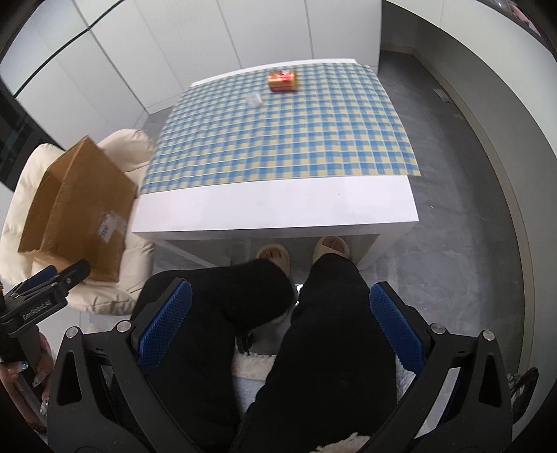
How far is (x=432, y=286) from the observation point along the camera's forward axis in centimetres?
63.6

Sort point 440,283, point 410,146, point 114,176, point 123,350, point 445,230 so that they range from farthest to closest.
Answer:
point 445,230
point 440,283
point 114,176
point 410,146
point 123,350

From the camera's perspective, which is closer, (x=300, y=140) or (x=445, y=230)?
(x=300, y=140)

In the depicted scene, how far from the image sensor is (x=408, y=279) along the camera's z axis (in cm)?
66.9

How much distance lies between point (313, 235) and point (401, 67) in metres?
1.733

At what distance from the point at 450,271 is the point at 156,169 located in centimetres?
103.4

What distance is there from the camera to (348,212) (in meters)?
0.321

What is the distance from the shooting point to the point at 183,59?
1.023 m

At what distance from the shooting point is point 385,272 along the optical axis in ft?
2.293

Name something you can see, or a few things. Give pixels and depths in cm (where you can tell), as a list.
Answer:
- grey floor [470, 244]
- cloth [279, 139]: 40.2 cm
- lid [255, 100]: 45.6 cm

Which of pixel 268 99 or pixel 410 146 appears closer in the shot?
pixel 410 146

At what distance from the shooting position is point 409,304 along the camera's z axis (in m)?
0.634

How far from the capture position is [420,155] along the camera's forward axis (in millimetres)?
847

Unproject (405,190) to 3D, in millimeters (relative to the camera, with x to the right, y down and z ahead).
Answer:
(213, -51, 317)

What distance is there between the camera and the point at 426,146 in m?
0.860

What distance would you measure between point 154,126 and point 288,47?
111.6cm

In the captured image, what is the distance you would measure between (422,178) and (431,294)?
504mm

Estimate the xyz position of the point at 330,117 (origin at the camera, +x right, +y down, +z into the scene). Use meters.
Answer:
(0.106, -0.216, 0.406)
